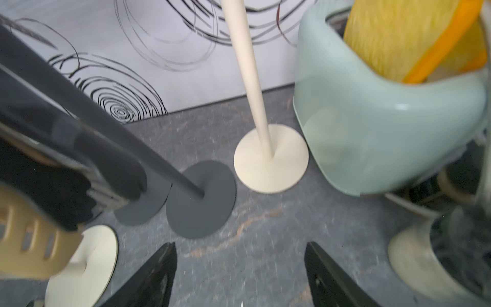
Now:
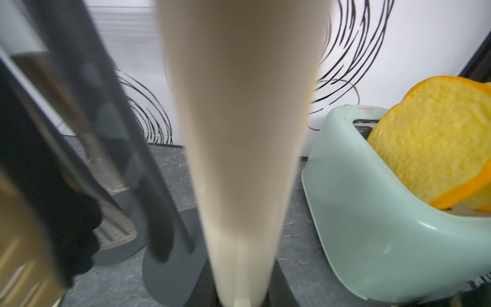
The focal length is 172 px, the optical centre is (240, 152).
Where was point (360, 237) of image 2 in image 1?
[341, 140]
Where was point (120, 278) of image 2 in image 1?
[153, 229]
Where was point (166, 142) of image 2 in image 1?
[161, 112]
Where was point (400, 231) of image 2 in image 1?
[370, 120]
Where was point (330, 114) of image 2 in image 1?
[302, 20]
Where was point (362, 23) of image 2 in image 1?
out of view
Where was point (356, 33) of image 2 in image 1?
out of view
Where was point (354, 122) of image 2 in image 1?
[328, 18]
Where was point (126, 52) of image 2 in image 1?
[82, 30]
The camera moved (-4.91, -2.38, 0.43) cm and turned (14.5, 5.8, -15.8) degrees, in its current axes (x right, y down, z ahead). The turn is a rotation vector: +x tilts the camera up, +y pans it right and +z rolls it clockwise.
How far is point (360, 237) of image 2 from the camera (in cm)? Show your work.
Match in image 1: (341, 140)
Lens distortion: small, but non-square pixels can throw off triangulation
Depth by eye ≈ 19.6 cm
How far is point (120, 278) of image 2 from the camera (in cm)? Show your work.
Match in image 1: (153, 229)
Lens distortion: small, but non-square pixels can throw off triangulation
Depth by eye ≈ 25.5 cm
